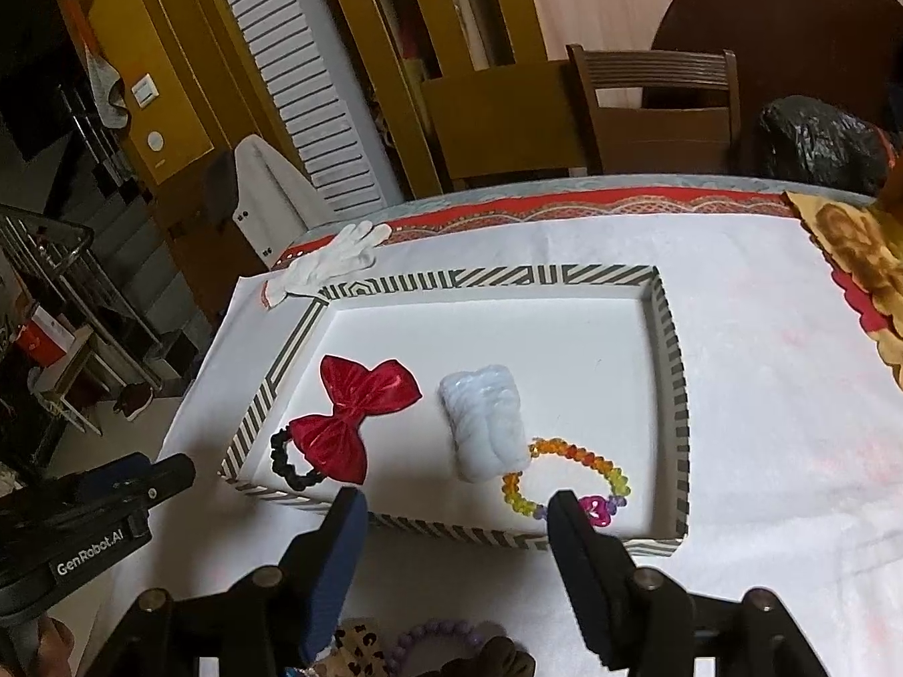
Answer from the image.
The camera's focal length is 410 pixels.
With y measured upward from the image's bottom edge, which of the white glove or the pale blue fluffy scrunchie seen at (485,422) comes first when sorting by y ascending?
the pale blue fluffy scrunchie

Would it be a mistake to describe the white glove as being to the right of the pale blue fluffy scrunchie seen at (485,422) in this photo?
yes

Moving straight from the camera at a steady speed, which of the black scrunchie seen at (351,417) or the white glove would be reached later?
the white glove

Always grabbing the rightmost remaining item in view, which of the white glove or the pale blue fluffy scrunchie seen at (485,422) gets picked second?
the white glove

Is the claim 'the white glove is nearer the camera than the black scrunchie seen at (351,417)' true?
no

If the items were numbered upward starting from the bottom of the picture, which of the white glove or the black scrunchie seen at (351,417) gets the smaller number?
the black scrunchie

